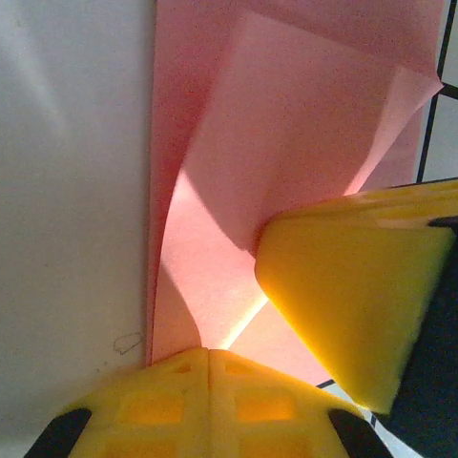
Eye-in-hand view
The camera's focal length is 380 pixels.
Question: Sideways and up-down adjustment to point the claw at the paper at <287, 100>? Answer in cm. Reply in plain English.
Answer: To line the gripper up with the paper at <287, 100>, it should move 2.0 cm right and 6.0 cm up.

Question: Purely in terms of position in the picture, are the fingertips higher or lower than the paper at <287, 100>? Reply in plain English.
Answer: In the picture, the fingertips appear lower than the paper at <287, 100>.

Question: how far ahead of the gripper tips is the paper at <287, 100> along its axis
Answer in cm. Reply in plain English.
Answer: The axial distance from the jaws to the paper at <287, 100> is 2.6 cm.

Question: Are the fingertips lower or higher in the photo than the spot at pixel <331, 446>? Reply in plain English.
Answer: In the photo, the fingertips appear higher than the spot at pixel <331, 446>.

